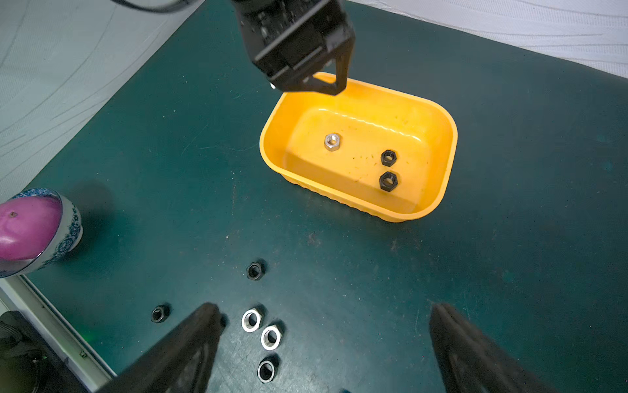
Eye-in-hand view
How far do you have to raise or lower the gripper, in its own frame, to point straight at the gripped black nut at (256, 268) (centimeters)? down 13.6 centimeters
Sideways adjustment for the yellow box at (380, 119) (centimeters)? right 9.7 centimeters
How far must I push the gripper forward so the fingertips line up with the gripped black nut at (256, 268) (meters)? 0.167 meters
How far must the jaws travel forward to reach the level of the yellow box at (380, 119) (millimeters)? 313 millimeters
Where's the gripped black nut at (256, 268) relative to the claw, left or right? left
